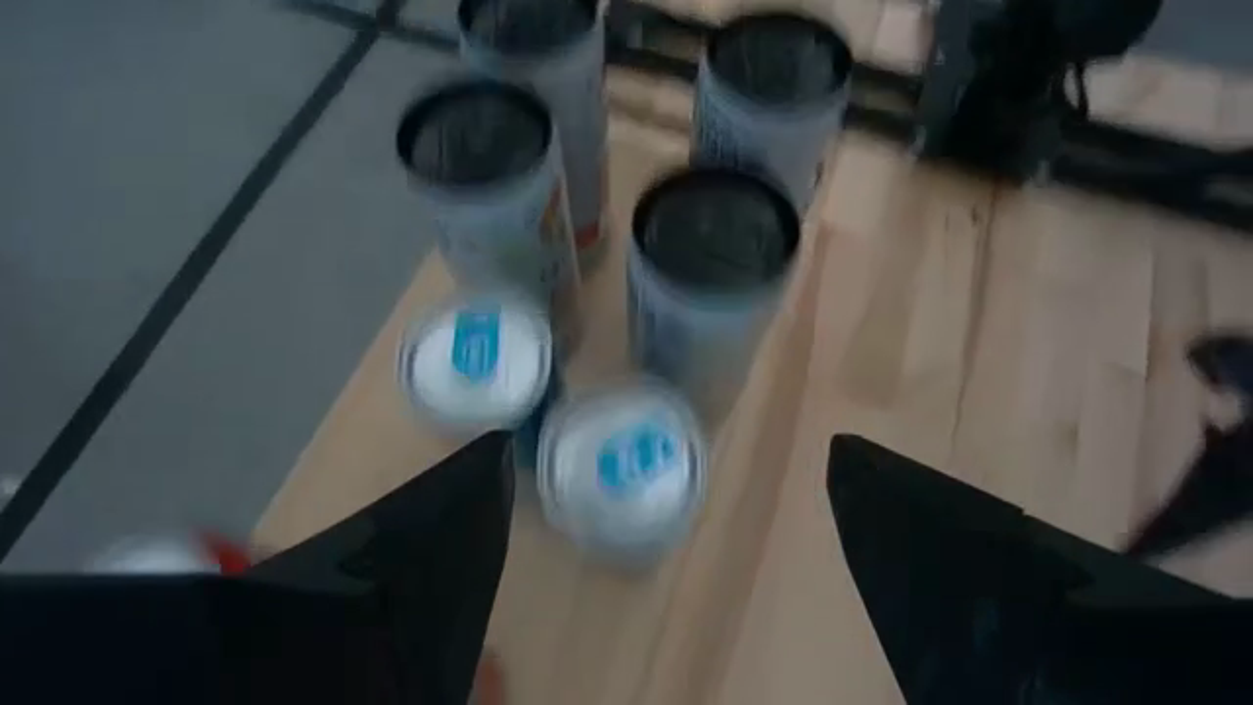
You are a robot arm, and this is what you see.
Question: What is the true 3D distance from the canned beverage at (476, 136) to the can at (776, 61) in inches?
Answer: 4.5 inches.

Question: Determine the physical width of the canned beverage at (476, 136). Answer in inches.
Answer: 1.9 inches.

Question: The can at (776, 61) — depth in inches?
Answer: 9.4 inches.

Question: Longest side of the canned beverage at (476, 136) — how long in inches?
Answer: 3.5 inches.

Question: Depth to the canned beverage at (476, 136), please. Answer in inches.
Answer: 8.6 inches.

